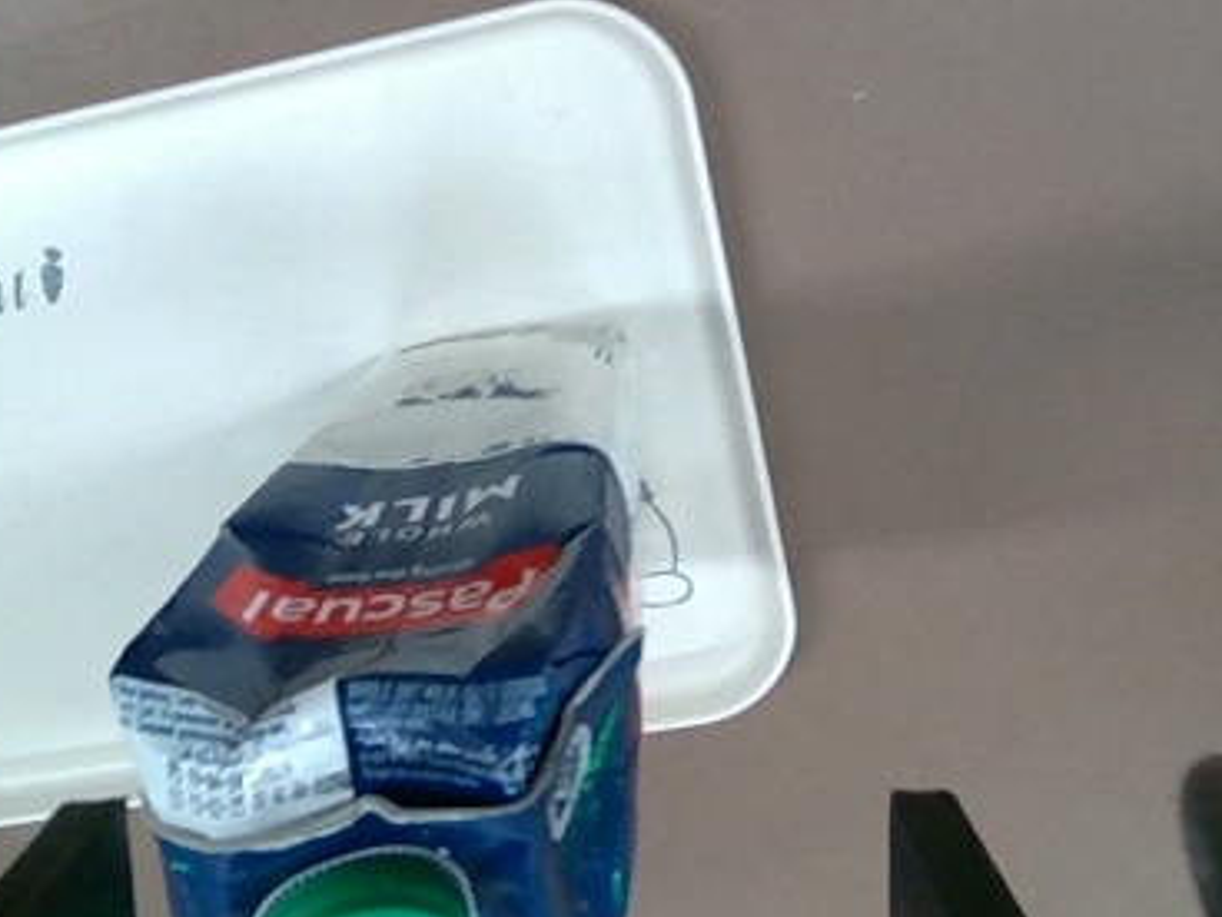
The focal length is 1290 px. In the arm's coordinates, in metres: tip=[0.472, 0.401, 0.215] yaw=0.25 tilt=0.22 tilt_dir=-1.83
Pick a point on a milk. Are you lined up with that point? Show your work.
Milk: pixel (406, 679)
Spot straight below the gripper: (511, 815)
Gap right in the picture ≈ -0.015 m
Gap up in the picture ≈ 0.013 m
Picture right, in the arm's axes = (cos(yaw), sin(yaw)) = (cos(0.25), sin(0.25)) = (0.969, 0.247)
Picture up, in the arm's axes = (-sin(yaw), cos(yaw)) = (-0.247, 0.969)
Move = gap right × picture right + gap up × picture up = -0.015 × (0.969, 0.247) + 0.013 × (-0.247, 0.969) = (-0.018, 0.009) m
Target = tip + move = (0.472, 0.401) + (-0.018, 0.009) = (0.454, 0.410) m
Distance to move = √((-0.018)² + 0.009²) = 0.02012 m
Lined up (within 0.02 m)? 0.02012 ≥ 0.02, so no
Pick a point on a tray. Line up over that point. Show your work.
Tray: pixel (28, 509)
Spot straight below the gripper: (511, 815)
Gap right in the picture ≈ -0.188 m
Gap up in the picture ≈ -0.059 m, after correcting for the viewing angle (in raw pixels, the point is above the landing spot)
Picture right, in the arm's axes = (cos(yaw), sin(yaw)) = (cos(0.25), sin(0.25)) = (0.969, 0.247)
Picture up, in the arm's axes = (-sin(yaw), cos(yaw)) = (-0.247, 0.969)
Move = gap right × picture right + gap up × picture up = -0.188 × (0.969, 0.247) + (-0.059) × (-0.247, 0.969) = (-0.168, -0.104) m
Target = tip + move = (0.472, 0.401) + (-0.168, -0.104) = (0.304, 0.297) m
Distance to move = √((-0.168)² + (-0.104)²) = 0.198 m
Lined up before the move (within 0.02 m)? 0.198 ≥ 0.02, so no
